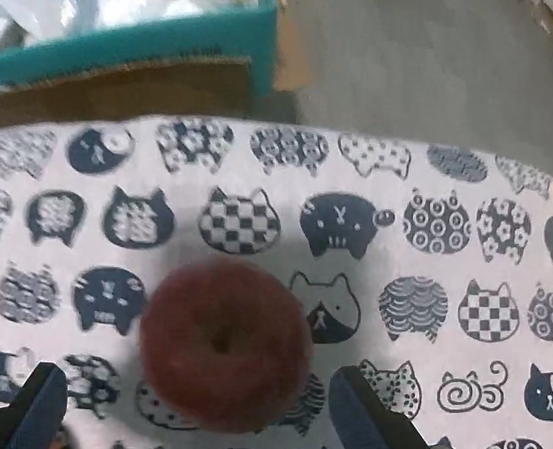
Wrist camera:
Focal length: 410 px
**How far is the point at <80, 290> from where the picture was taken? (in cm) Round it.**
Roughly 19 centimeters from the viewpoint.

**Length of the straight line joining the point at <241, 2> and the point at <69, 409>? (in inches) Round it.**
13 inches or so.

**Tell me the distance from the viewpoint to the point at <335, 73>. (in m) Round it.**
Its depth is about 0.78 meters.

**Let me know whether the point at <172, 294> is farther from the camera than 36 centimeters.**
Nope

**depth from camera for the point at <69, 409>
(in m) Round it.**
The point at <69, 409> sits about 0.17 meters away.

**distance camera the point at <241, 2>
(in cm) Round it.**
Maybe 31 centimeters.

